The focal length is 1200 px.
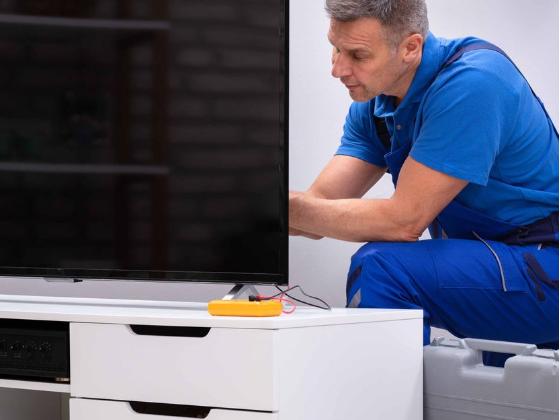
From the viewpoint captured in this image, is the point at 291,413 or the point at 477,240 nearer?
the point at 291,413

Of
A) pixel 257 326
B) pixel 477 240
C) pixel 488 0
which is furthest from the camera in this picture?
pixel 488 0

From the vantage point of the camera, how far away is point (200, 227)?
2403 mm

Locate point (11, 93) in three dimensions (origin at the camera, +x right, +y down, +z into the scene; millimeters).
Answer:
(-598, -259, 2683)

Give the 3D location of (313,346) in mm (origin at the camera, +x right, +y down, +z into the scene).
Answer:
(59, 236, 2076)

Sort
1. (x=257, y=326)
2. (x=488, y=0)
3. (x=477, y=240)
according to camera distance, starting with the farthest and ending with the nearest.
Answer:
(x=488, y=0) → (x=477, y=240) → (x=257, y=326)

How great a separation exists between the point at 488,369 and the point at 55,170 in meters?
1.05

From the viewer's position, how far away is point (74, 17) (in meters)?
2.59

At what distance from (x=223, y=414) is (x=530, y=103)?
0.90 m

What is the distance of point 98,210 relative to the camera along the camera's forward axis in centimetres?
256

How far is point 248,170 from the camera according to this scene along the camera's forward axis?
2331 millimetres

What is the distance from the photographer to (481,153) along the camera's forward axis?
2.31 metres

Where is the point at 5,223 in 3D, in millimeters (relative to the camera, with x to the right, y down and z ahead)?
(-617, 30, 2695)

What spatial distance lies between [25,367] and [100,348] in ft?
0.71

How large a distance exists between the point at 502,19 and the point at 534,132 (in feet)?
1.90

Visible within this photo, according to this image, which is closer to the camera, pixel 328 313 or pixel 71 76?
pixel 328 313

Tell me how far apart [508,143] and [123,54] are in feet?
2.66

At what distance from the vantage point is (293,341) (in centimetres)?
204

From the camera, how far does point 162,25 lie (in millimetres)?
2466

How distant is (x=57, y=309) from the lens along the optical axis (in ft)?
7.74

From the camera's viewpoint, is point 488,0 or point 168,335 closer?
point 168,335

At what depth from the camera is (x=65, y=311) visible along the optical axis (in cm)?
233

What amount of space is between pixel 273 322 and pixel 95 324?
413 millimetres
